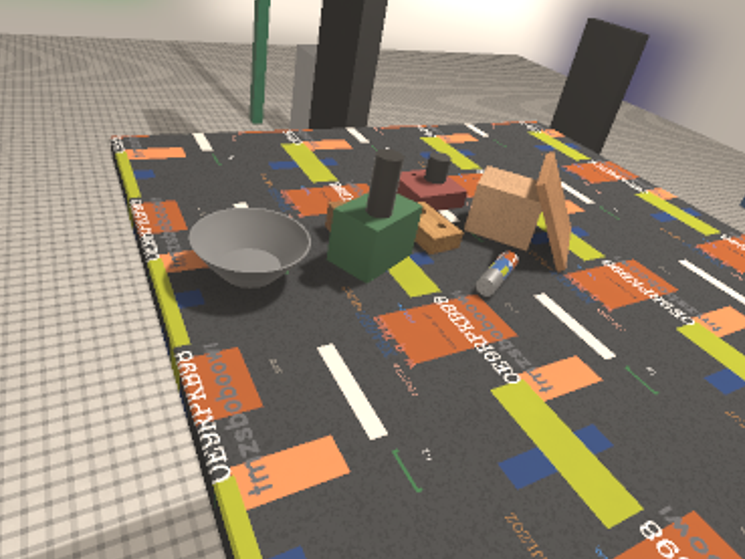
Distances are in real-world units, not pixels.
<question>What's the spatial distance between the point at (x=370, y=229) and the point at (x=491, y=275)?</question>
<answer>5 inches</answer>
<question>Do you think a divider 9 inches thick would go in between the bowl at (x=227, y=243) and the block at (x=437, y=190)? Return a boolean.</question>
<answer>False</answer>
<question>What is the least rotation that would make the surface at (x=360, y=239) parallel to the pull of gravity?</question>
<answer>0°</answer>
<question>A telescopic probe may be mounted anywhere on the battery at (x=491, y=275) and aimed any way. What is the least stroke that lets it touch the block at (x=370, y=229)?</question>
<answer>3 inches</answer>
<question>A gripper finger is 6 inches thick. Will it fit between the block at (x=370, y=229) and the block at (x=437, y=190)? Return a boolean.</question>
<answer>False</answer>
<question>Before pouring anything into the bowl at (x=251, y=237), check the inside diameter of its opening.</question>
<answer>4 inches</answer>
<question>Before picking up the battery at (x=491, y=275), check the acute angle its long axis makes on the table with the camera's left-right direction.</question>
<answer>58°</answer>
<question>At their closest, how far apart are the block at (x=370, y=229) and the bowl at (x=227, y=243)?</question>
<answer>1 inch</answer>
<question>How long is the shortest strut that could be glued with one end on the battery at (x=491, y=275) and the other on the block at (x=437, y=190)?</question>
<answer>4 inches</answer>
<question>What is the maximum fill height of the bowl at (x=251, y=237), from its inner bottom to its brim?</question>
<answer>1 inch</answer>
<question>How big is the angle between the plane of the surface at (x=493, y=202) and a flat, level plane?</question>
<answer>90°</answer>
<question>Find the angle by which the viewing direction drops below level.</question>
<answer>36°</answer>
